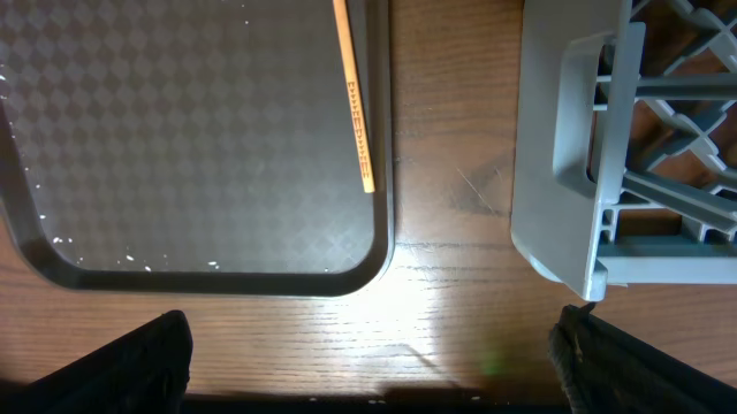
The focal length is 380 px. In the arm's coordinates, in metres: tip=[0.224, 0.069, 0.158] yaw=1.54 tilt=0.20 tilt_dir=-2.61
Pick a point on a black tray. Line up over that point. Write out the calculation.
Black tray: pixel (182, 190)
Spot straight below the gripper: (393, 194)
Error right in the image ≈ -0.155 m
Error up in the image ≈ -0.002 m
Image right, in the arm's axes = (cos(yaw), sin(yaw)) = (cos(1.54), sin(1.54)) = (0.031, 1.000)
Image up, in the arm's axes = (-sin(yaw), cos(yaw)) = (-1.000, 0.031)
Move = error right × image right + error up × image up = -0.155 × (0.031, 1.000) + (-0.002) × (-1.000, 0.031) = (-0.003, -0.155) m
New position = tip + move = (0.224, 0.069) + (-0.003, -0.155) = (0.221, -0.086) m
Length of the move = √((-0.003)² + (-0.155)²) = 0.155 m
Lined up to begin with (within 0.02 m)? 0.155 ≥ 0.02, so no
